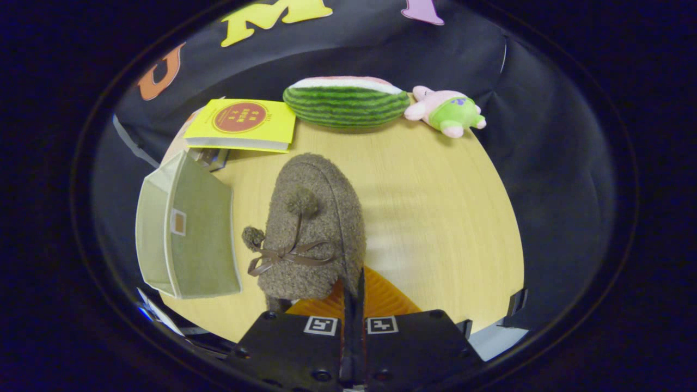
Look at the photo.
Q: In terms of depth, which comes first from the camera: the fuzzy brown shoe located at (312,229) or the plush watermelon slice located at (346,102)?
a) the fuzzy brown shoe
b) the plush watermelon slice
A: a
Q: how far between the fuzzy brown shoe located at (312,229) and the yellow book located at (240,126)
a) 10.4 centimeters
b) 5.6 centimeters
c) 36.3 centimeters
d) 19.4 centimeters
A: c
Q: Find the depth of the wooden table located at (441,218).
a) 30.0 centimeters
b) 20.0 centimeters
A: a
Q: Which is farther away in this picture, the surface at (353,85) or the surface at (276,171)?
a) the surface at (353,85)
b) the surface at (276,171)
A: b
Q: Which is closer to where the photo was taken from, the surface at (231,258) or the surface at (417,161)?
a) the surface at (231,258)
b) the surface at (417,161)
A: a
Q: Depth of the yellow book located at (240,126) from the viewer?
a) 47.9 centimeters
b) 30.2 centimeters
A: b
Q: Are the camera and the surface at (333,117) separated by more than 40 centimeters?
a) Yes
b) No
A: b
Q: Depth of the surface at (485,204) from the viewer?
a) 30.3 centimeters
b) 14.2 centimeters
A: a
